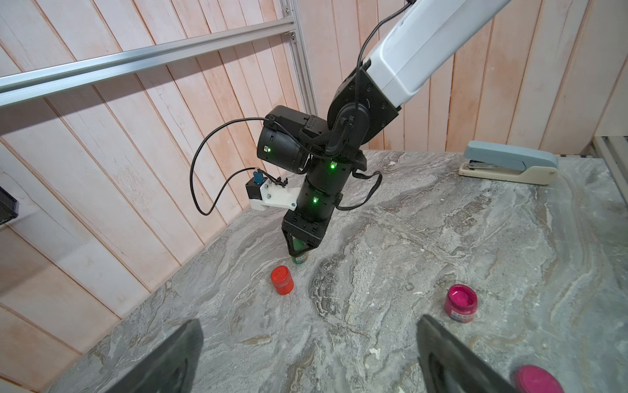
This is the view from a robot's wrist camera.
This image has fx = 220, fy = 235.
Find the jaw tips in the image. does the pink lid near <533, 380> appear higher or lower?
The pink lid near <533, 380> is lower in the image.
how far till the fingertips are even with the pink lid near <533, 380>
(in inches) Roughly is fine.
2 inches more.
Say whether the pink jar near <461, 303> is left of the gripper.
no
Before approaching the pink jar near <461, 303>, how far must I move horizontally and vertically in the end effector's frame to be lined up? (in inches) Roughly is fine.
Go 8 inches right and 6 inches down.
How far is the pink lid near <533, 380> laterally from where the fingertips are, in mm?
Roughly 224 millimetres right.
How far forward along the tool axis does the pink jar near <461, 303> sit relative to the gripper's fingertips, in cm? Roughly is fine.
13 centimetres in the pointing direction.
